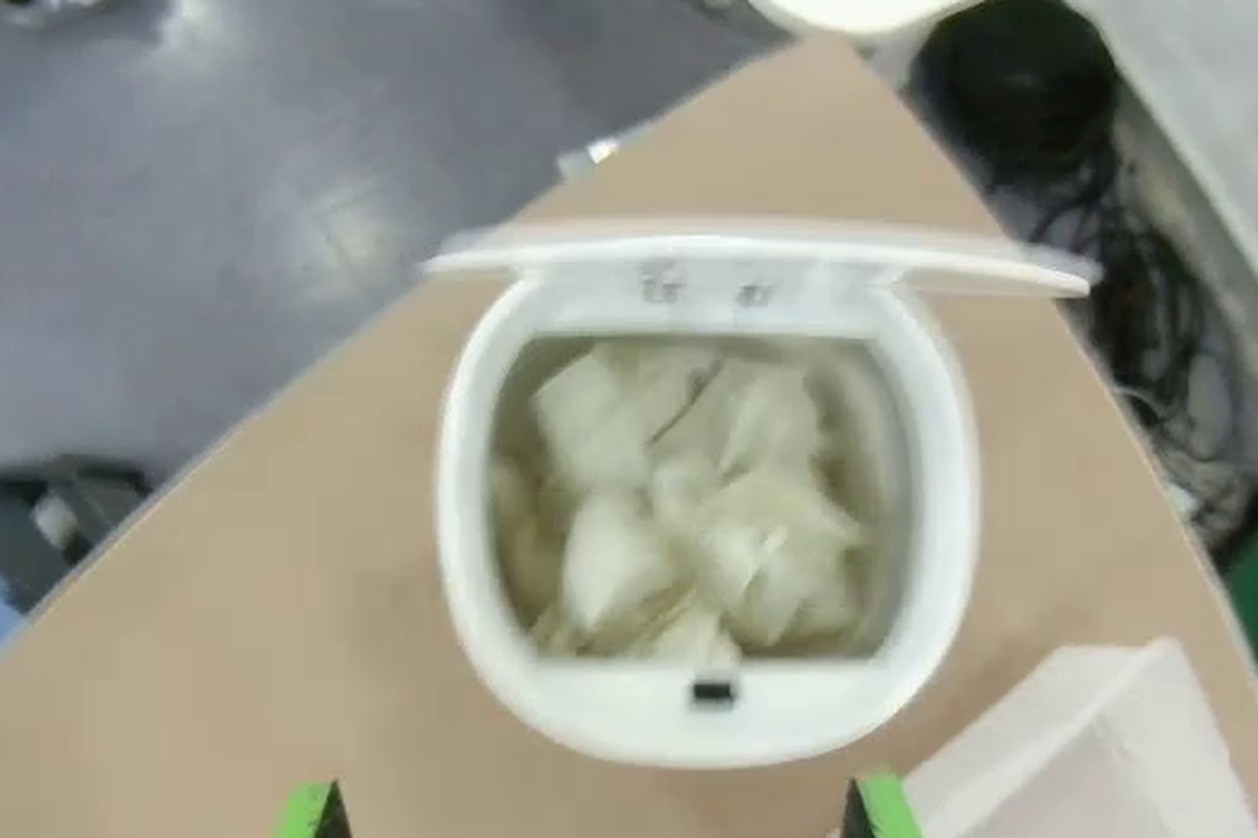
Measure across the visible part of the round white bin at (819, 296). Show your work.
Real size ≈ 13.5 cm
Edge pixels: (438, 498), (979, 491)
Size in the image = √((979 - 438)² + (498 - 491)²) = 541 px
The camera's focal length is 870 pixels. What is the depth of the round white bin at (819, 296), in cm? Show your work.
Distance from the camera = focal length × real size / size in the image = 870 × 13.5 / 541 = 21.7 cm
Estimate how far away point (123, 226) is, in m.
1.174
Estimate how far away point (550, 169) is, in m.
1.212
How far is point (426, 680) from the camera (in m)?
0.341
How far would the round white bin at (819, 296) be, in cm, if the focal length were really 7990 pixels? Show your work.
Distance from the camera = focal length × real size / size in the image = 7990 × 13.5 / 541 = 199.4 cm
